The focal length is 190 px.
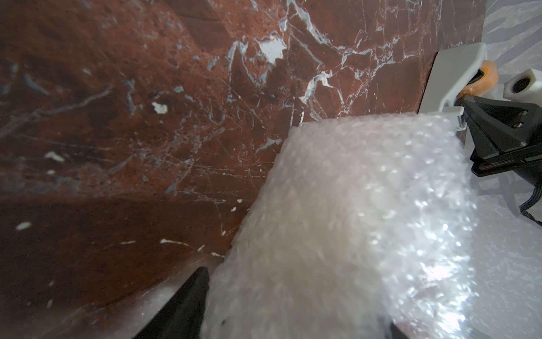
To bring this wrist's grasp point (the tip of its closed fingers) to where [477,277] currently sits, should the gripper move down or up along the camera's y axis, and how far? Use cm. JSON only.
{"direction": "down", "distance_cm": 20.9}

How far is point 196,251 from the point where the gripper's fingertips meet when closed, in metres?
0.04

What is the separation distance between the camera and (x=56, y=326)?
0.255 feet

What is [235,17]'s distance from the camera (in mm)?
107

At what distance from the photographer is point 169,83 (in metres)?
0.09

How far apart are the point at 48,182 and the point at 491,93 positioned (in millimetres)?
472

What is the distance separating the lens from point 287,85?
0.13m

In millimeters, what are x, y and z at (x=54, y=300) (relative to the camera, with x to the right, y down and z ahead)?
(-87, 50, 77)

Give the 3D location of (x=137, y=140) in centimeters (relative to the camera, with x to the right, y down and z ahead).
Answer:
(-6.1, -1.2, 8.7)

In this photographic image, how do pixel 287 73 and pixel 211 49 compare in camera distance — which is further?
pixel 287 73

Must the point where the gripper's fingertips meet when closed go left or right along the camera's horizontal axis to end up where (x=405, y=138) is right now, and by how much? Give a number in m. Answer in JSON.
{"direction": "right", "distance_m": 0.054}

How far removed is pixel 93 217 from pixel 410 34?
0.34m

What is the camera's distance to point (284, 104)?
0.13 meters

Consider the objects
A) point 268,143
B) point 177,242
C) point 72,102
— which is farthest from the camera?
point 268,143

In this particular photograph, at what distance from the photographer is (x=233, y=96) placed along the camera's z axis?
0.364 ft

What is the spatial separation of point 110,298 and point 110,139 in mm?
68

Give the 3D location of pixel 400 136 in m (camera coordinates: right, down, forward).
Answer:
(0.053, -0.012, 0.076)

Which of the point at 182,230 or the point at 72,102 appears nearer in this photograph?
the point at 72,102

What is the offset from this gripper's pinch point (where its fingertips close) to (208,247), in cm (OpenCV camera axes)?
(-3.6, -0.7, 1.6)

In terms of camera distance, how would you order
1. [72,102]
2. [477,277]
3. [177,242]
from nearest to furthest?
[72,102], [177,242], [477,277]

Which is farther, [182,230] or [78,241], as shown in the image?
[182,230]

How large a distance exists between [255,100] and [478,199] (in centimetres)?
66.2

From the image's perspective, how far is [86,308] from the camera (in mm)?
83

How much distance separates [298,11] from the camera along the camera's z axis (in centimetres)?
13.1

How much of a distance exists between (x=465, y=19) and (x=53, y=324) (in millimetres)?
613

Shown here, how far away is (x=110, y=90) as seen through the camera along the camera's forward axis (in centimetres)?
8.0

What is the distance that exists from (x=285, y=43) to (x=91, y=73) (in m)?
0.11
